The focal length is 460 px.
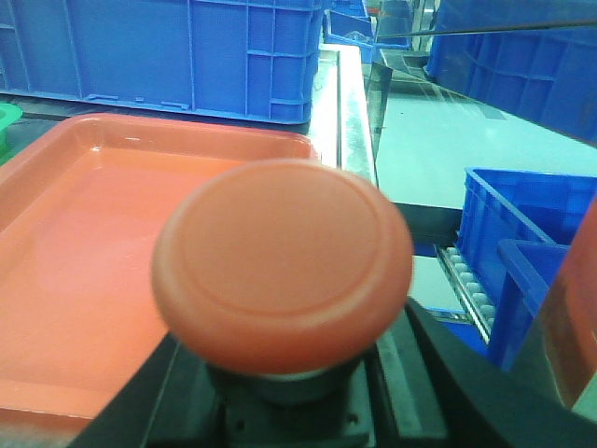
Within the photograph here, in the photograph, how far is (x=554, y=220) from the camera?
0.929 m

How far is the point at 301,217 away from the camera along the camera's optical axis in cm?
8.0

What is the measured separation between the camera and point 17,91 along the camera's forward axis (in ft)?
1.851

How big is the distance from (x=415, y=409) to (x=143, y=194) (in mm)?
372

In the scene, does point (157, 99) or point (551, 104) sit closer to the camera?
point (157, 99)

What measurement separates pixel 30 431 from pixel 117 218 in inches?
7.68

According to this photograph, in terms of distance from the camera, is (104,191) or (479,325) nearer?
(104,191)

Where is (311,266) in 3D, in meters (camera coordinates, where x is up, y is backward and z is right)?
(-0.009, -0.073, 0.002)

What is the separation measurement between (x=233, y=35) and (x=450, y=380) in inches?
19.44

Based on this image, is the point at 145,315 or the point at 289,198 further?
the point at 145,315

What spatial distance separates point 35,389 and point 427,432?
0.206m

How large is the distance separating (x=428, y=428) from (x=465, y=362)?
0.046ft

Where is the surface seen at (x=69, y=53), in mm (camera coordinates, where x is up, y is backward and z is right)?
(183, -537, -265)

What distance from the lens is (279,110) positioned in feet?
1.810

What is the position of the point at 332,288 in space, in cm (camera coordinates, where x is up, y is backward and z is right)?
(-1.2, -7.0, 0.5)

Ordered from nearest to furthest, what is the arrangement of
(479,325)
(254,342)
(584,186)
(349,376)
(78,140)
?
1. (254,342)
2. (349,376)
3. (78,140)
4. (479,325)
5. (584,186)

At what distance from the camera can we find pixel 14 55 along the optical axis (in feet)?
1.781

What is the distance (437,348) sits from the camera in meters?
0.088

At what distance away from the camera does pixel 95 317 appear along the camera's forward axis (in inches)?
11.46

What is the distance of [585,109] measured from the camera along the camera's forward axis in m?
0.581

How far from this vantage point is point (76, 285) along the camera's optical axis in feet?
1.030

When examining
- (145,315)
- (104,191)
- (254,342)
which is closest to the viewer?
(254,342)

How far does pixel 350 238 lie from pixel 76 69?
566 millimetres
